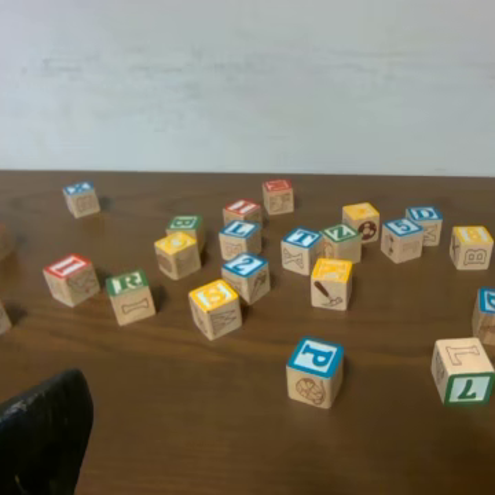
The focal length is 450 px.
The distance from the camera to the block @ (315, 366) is 28.5 centimeters.
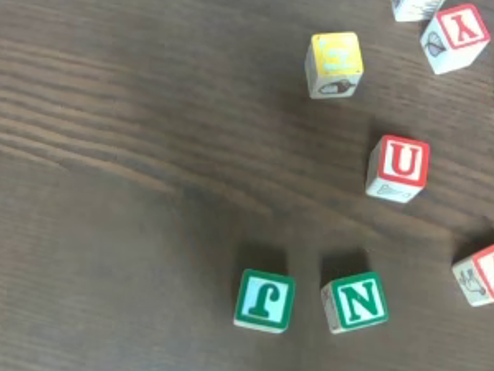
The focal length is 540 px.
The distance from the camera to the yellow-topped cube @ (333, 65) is 34.2 centimeters.
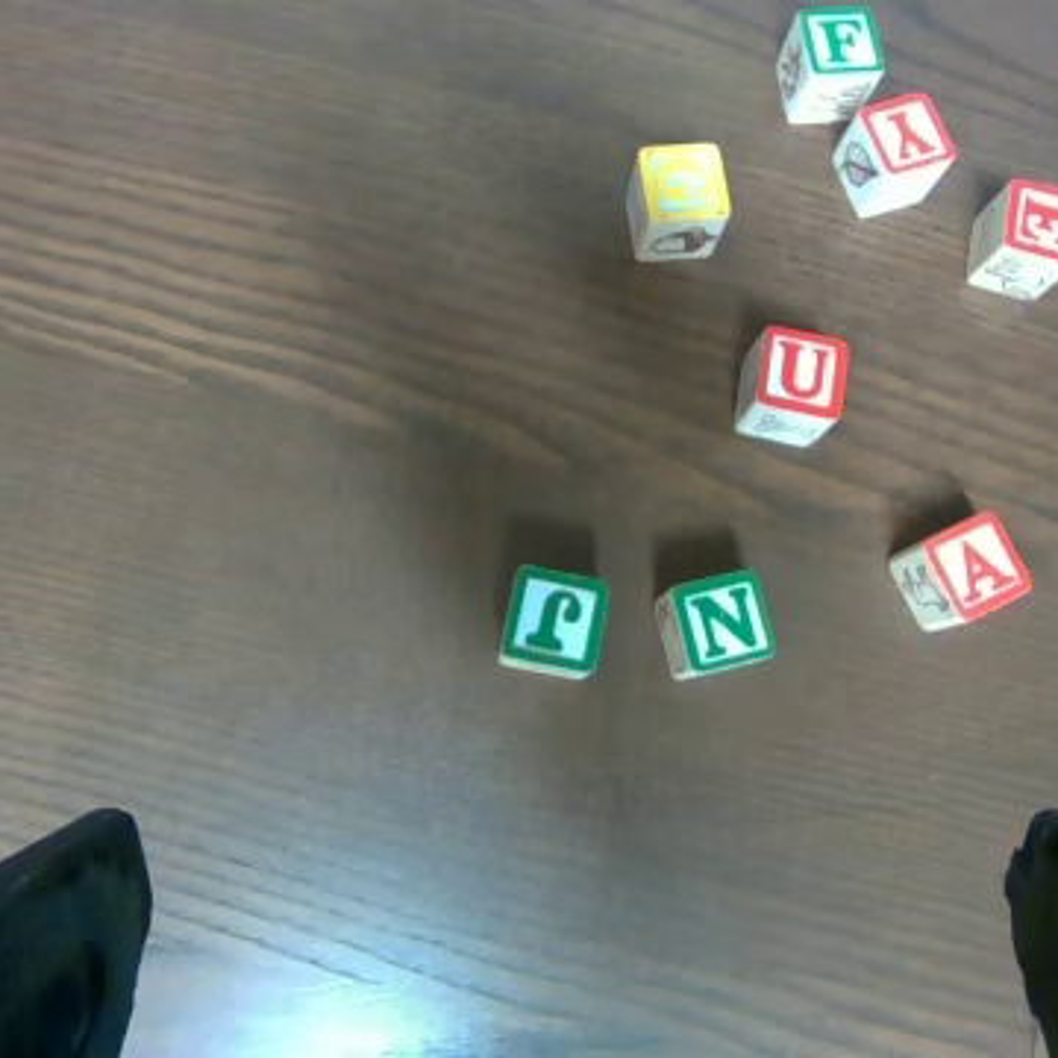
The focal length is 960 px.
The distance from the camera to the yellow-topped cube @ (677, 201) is 34.2 centimeters.
